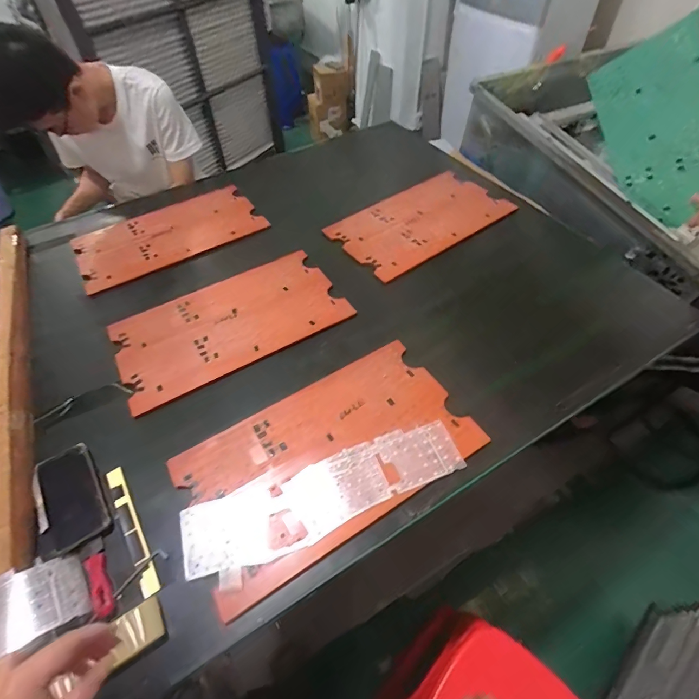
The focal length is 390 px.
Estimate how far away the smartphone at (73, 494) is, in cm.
62.4
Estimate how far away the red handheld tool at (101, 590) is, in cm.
54.9
